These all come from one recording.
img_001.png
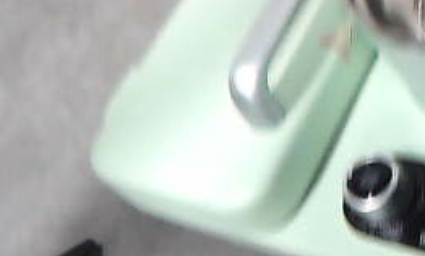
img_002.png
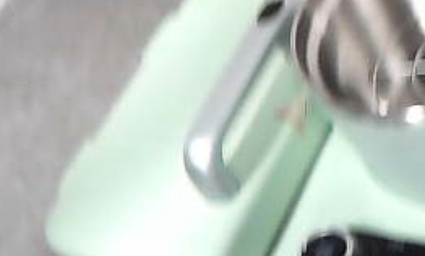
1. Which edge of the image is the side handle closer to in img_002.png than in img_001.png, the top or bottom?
bottom
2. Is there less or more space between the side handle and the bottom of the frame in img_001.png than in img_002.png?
more
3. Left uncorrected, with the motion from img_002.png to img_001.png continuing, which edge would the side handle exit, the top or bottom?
top
